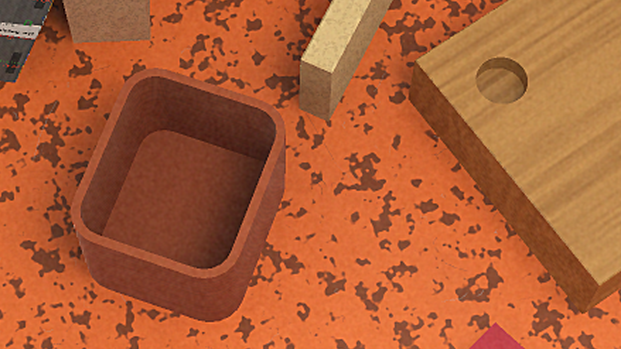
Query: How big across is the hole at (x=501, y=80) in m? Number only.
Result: 0.019
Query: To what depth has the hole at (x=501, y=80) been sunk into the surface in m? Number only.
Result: 0.009
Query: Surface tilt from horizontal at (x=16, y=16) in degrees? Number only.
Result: 90
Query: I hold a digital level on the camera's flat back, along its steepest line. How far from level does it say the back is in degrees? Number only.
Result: 23
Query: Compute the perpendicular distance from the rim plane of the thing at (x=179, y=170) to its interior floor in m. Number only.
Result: 0.046
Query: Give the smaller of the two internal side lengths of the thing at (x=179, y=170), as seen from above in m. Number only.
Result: 0.054
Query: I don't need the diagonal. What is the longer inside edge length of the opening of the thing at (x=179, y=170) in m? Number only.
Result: 0.063
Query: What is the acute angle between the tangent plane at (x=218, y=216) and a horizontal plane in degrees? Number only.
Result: 0
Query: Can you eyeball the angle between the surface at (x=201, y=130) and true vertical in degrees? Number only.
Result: 0
